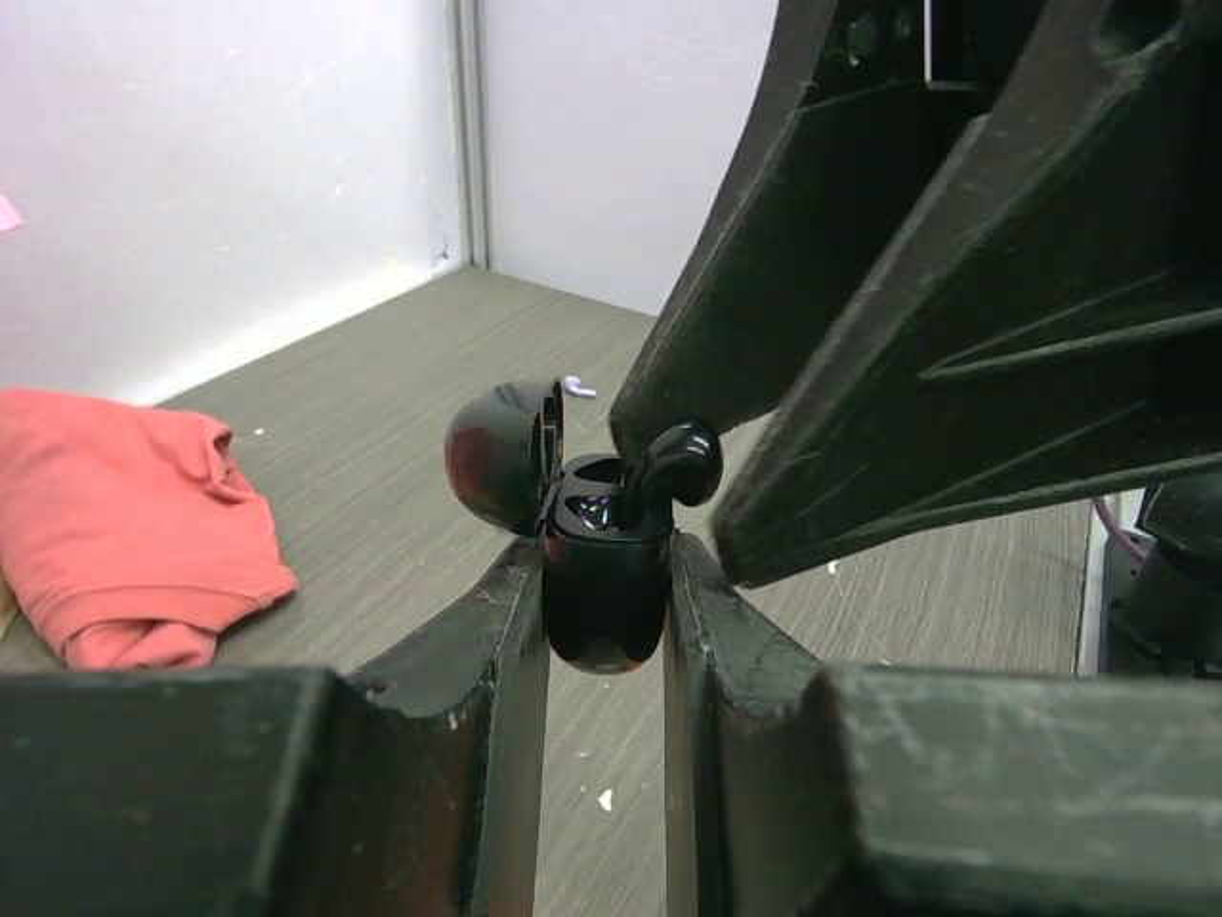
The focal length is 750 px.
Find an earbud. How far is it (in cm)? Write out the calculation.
Location: (680, 467)
Edge pixels: (625, 482), (720, 454)
Apparent size = √((720 - 625)² + (482 - 454)²) = 99 px
Actual size ≈ 1.6 cm
Depth = focal length · actual size / apparent size = 750 · 1.6 / 99 = 12.1 cm
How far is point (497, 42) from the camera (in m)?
0.82
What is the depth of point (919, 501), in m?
0.10
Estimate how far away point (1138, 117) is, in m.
0.08
